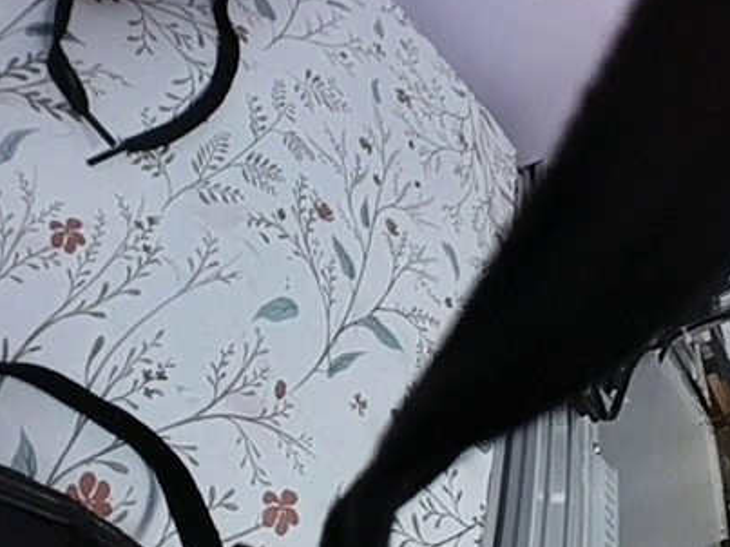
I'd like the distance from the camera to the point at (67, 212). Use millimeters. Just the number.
196
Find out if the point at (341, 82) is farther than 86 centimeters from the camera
No.
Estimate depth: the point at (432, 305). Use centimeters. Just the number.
34.9
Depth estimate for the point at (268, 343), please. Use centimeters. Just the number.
24.2
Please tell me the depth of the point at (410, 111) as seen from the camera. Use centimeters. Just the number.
44.7
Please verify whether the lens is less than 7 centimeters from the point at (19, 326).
No.
